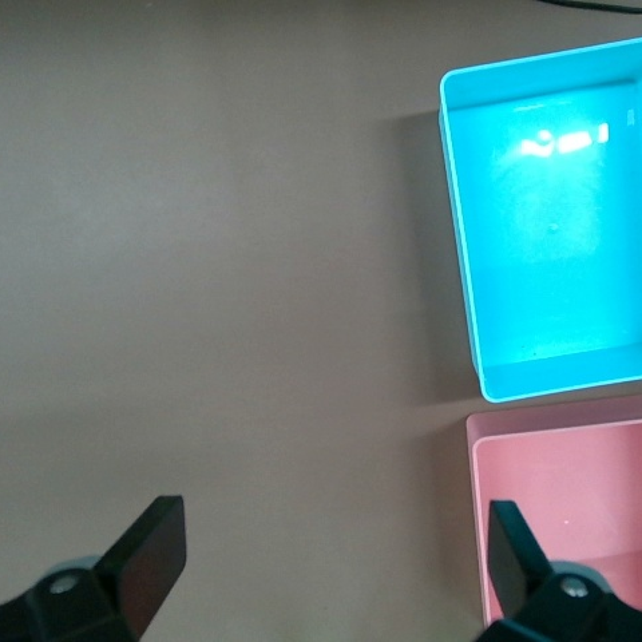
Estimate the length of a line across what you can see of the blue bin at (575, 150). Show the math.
Actual size ≈ 31.9 cm
Opposite edges: (566, 51), (612, 381)
Apparent size = √((612 - 566)² + (381 - 51)²) = 333 px
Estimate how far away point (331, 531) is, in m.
0.645
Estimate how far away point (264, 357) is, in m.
0.611
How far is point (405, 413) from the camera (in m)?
0.620
